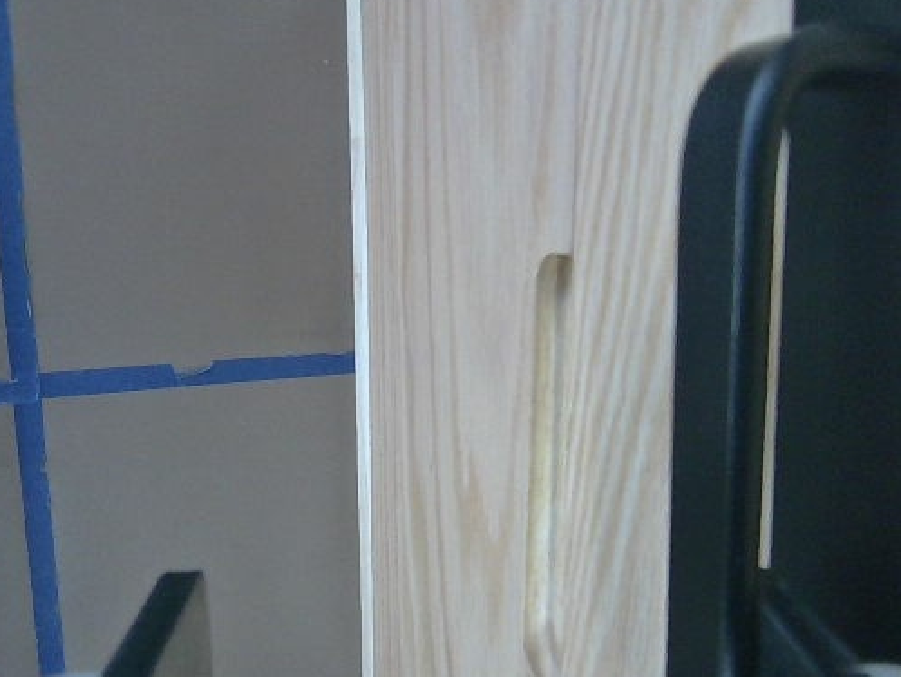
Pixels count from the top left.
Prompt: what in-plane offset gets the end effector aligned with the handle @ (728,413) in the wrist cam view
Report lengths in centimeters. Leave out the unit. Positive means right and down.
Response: 3.8, -4.1

